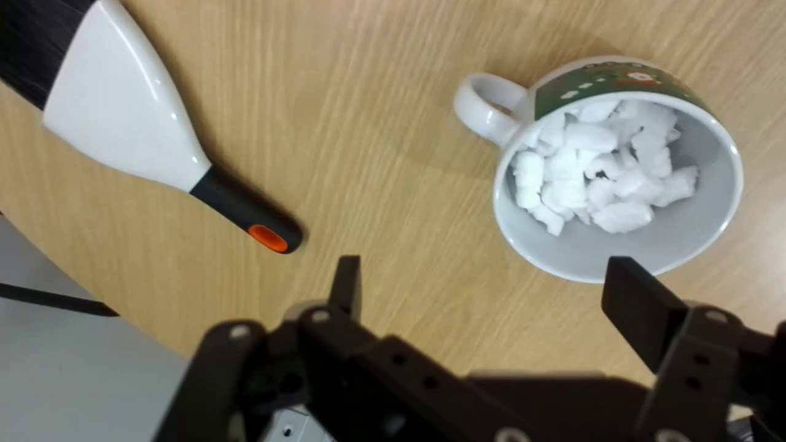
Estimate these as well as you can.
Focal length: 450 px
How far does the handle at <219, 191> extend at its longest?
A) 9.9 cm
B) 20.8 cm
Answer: A) 9.9 cm
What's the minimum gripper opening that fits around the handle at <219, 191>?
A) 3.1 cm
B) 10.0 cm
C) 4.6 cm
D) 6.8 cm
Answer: A) 3.1 cm
